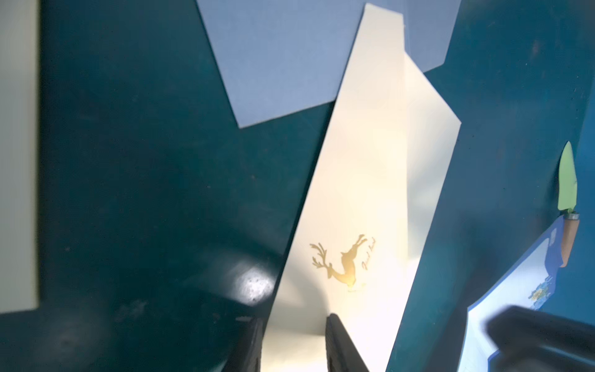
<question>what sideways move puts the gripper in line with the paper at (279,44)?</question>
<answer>left by 0.5 centimeters</answer>
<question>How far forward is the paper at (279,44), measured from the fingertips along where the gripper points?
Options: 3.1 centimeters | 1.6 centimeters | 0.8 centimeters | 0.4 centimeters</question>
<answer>3.1 centimeters</answer>
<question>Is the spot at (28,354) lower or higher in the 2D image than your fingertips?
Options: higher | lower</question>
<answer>lower</answer>
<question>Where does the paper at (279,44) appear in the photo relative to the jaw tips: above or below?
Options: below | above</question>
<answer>above</answer>
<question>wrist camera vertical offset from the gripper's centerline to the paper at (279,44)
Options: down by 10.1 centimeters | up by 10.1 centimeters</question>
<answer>up by 10.1 centimeters</answer>
